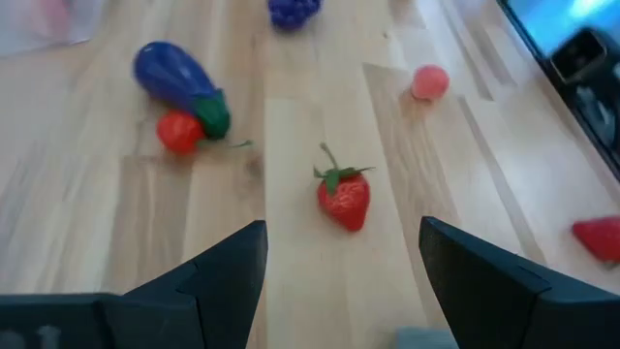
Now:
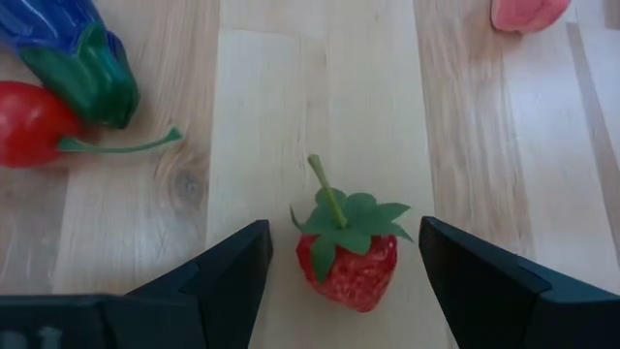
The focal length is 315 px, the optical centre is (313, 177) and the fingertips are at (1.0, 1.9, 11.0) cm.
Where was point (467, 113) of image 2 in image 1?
[404, 139]
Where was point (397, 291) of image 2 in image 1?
[375, 224]
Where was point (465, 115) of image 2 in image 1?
[403, 140]
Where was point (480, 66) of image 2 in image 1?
[409, 116]
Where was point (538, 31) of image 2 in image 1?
[439, 98]
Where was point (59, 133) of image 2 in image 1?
[197, 137]
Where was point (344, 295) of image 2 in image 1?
[344, 203]
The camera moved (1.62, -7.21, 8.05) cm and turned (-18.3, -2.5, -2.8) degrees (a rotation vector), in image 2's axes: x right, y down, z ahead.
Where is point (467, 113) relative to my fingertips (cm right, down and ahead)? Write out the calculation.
Same point in image 1: (404, 139)
Lens distortion: small
Corrected for the turn = (404, 139) rotated by (18.3, 2.5, 2.8) degrees = (433, 33)
Disparity in y = 33 - 113 = -80 px
Pixels from centre = 33 - 177 = -144 px
Depth = (focal length × move down - pixels from centre × move ahead) / disparity = (315 × (-7.21) - (-144) × 8.05) / (-80) = (-2271.15 - (-1159.2)) / (-80) = -1111.95 / (-80) = 13.9 cm
Right of the camera = (x - centre x) × depth / focal length = (467 - 313) × 13.9 / 315 = 6.8 cm
Down from the camera = (y - centre y) × depth / focal length = (113 - 177) × 13.9 / 315 = -2.8 cm
Offset = (right, down, depth) - fingertips = (6.8, -2.8, 13.9) - (1.0, 1.9, 11.0) = (5.8, -4.7, 2.9) cm
Between the fingers? no
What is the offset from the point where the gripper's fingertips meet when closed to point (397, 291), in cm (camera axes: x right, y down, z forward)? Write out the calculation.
Same point in image 1: (375, 224)
Lens distortion: small
Corrected for the turn = (375, 224) rotated by (18.3, 2.5, 2.8) degrees = (390, 126)
Disparity in y = 126 - 291 = -165 px
Pixels from centre = 126 - 177 = -51 px
Depth = (focal length × move down - pixels from centre × move ahead) / disparity = (315 × (-7.21) - (-51) × 8.05) / (-165) = (-2271.15 - (-410.55)) / (-165) = -1860.6 / (-165) = 11.3 cm
Right of the camera = (x - centre x) × depth / focal length = (397 - 313) × 11.3 / 315 = 3.0 cm
Down from the camera = (y - centre y) × depth / focal length = (291 - 177) × 11.3 / 315 = 4.1 cm
Offset = (right, down, depth) - fingertips = (3.0, 4.1, 11.3) - (1.0, 1.9, 11.0) = (2.0, 2.2, 0.3) cm
Between the fingers? no
